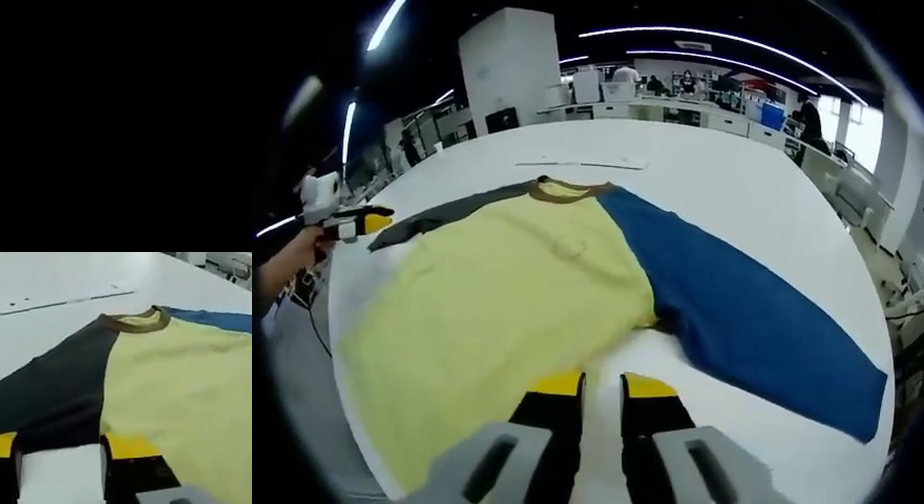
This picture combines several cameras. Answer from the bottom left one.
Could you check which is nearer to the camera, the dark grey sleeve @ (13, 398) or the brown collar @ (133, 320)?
The closer one is the dark grey sleeve.
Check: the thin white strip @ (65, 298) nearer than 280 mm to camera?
Nope.
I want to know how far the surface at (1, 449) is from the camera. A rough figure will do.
Depth: 86 mm.
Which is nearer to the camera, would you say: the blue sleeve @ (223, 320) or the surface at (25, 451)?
Closer: the surface at (25, 451)
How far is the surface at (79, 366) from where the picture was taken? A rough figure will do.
Approximately 273 mm.
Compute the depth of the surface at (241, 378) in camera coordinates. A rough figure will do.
The depth is 304 mm.
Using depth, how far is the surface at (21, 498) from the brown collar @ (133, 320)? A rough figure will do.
I'd say 303 mm.
